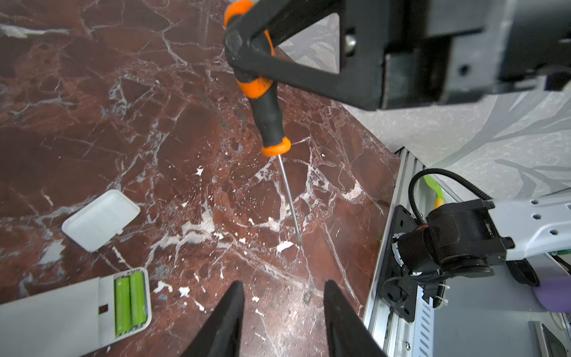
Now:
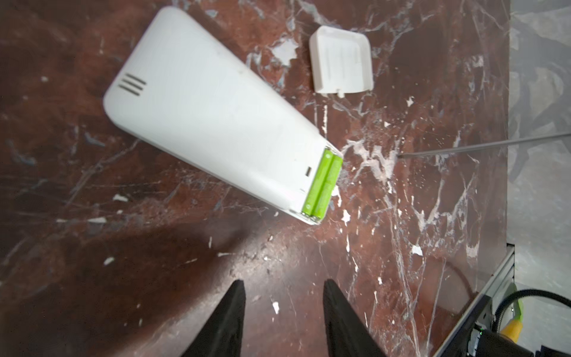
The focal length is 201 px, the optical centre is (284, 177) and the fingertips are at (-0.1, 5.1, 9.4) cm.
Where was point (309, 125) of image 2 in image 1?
[86, 284]
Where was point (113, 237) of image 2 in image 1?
out of view
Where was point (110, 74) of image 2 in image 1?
out of view
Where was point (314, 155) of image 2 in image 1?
[103, 295]
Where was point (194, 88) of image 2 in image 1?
out of view
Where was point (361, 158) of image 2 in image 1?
[172, 245]
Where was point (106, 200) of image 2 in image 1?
out of view
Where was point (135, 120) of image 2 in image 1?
out of view
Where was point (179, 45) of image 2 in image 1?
out of view
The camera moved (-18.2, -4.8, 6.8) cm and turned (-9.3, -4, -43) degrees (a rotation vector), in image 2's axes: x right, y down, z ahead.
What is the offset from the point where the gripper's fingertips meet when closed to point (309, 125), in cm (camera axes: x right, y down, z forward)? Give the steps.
Same point in image 1: (86, 284)
Lens distortion: small
Without the rotation = (86, 284) rotated by (9.3, 4, 43) degrees = (106, 100)
Shift in x = 106 - 309 = -203 px
Pixels from centre = 106 - 284 = -178 px
Depth = (focal length × move right - pixels from centre × move ahead) / shift = (201 × (-18.2) - (-178) × 6.8) / (-203) = (-3658.2 - (-1210.4)) / (-203) = -2447.8 / (-203) = 12.1 cm
Right of the camera = (x - centre x) × depth / focal length = (309 - 284) × 12.1 / 201 = 1.5 cm
Down from the camera = (y - centre y) × depth / focal length = (125 - 177) × 12.1 / 201 = -3.1 cm
Offset = (right, down, depth) - fingertips = (1.5, -3.1, 12.1) - (-0.1, 5.1, 9.4) = (1.6, -8.2, 2.7) cm
Between the fingers? no
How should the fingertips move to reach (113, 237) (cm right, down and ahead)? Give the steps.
Same point in image 1: out of view, so can't triangulate
Depth ≈ 8.8 cm
Right of the camera = (x - centre x) × depth / focal length = (113 - 284) × 8.8 / 201 = -7.5 cm
Down from the camera = (y - centre y) × depth / focal length = (237 - 177) × 8.8 / 201 = 2.6 cm
Offset = (right, down, depth) - fingertips = (-7.5, 2.6, 8.8) - (-0.1, 5.1, 9.4) = (-7.4, -2.5, -0.6) cm
Between the fingers? no
